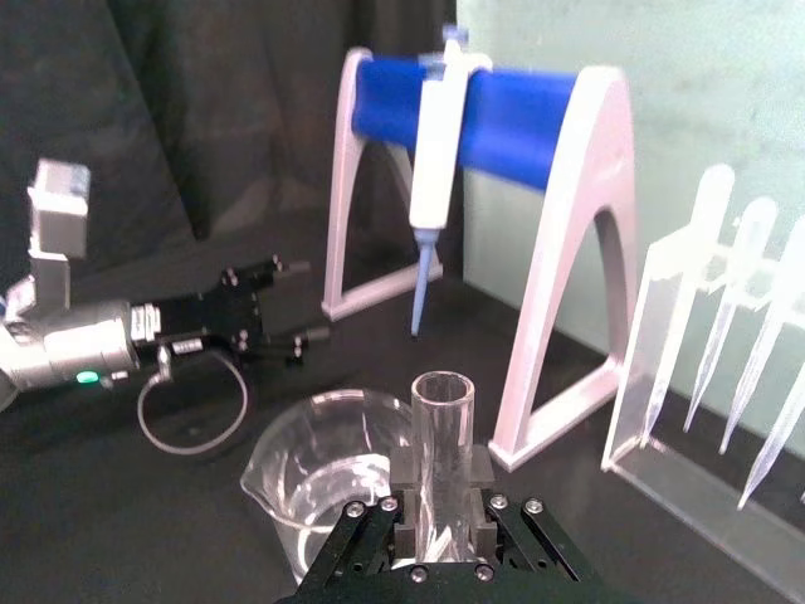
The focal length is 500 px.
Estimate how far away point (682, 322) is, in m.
0.30
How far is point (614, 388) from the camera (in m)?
0.45
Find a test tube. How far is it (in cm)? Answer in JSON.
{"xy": [443, 521], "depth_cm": 14.4}
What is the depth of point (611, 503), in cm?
36.2
